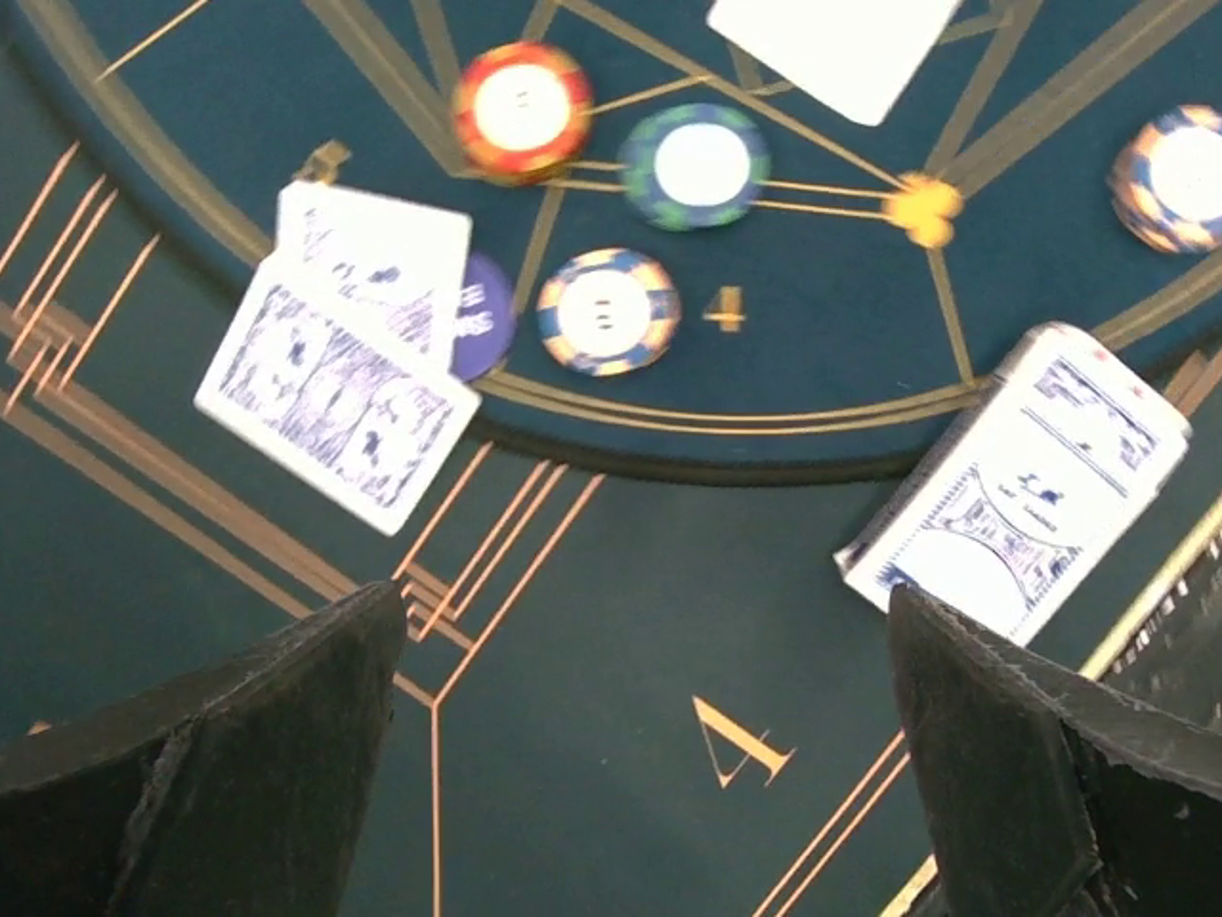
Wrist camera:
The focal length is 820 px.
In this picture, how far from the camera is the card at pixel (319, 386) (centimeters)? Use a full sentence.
Seen from the camera, the card at pixel (319, 386) lies at a depth of 29.1 cm.
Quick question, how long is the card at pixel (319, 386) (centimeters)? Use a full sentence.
From one end to the other, the card at pixel (319, 386) is roughly 8.9 cm.
